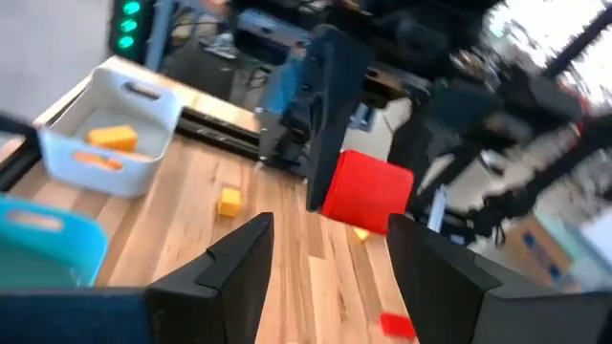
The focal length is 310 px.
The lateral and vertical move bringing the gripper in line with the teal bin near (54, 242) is 27.1 cm left and 11.6 cm down.
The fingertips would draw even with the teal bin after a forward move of 17.4 cm.
